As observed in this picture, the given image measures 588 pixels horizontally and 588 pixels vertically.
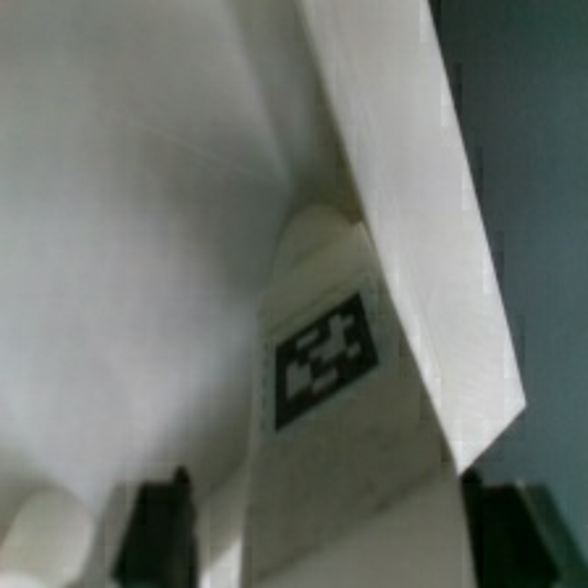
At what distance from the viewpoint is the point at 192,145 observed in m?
0.14

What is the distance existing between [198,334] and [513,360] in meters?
0.10

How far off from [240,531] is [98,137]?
8.4cm

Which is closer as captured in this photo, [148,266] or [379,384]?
[379,384]

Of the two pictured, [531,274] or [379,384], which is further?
[531,274]

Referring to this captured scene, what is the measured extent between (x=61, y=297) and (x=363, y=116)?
0.351 feet

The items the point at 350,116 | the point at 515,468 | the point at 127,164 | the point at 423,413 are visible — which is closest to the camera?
the point at 423,413

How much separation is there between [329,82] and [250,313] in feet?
0.19

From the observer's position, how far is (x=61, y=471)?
15.4 centimetres

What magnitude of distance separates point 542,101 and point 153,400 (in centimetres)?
14.8

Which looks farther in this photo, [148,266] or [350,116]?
[148,266]

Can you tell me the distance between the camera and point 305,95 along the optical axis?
13.4cm

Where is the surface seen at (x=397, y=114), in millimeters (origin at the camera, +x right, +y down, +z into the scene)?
(26, -26, 110)

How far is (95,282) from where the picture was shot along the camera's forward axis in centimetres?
14.2

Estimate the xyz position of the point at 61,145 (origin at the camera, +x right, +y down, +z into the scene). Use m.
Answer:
(-0.076, -0.026, 0.133)

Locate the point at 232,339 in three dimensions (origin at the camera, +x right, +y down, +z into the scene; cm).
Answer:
(-2.4, 1.0, 14.8)

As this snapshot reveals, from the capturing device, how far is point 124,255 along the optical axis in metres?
0.14

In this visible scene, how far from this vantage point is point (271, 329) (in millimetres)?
98

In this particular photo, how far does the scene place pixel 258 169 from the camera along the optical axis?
5.43 inches

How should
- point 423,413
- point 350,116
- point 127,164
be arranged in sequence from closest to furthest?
point 423,413, point 350,116, point 127,164

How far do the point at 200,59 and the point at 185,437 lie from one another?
0.08 meters

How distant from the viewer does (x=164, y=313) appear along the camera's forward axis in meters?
0.14

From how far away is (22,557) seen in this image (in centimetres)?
14.5
